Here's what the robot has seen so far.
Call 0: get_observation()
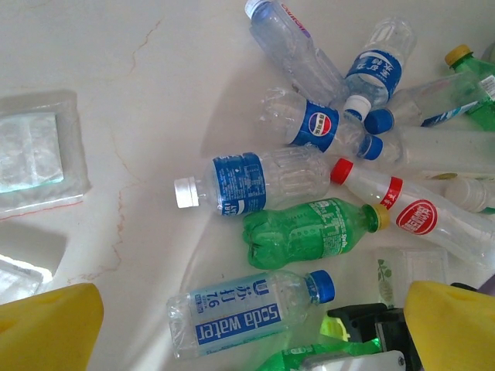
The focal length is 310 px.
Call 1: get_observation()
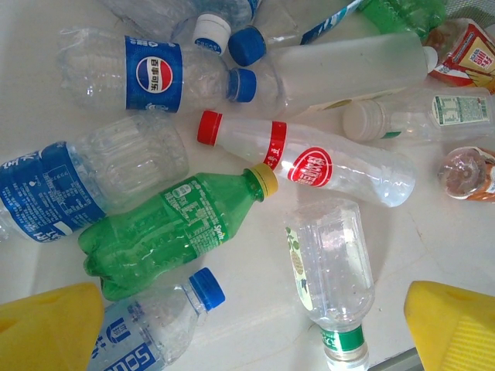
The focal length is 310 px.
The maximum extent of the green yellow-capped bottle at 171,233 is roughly 6.3 inches.
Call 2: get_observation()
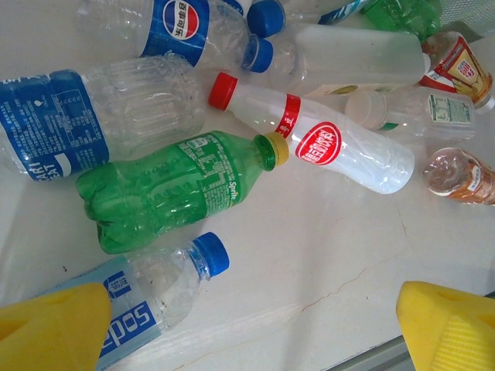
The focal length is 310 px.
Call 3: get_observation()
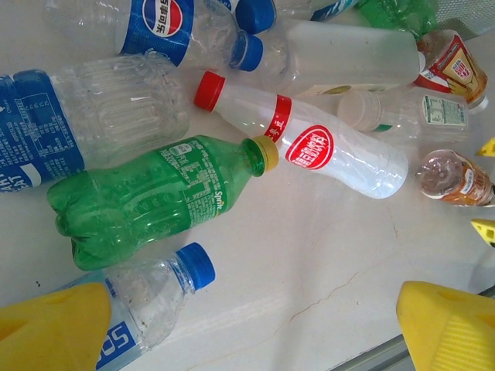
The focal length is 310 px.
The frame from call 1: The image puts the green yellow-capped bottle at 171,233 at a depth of 8.6 inches.
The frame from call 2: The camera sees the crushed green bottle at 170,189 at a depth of 7.8 inches.
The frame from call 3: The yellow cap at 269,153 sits 9.4 inches from the camera.
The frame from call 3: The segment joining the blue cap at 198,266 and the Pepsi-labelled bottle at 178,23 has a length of 6.5 inches.
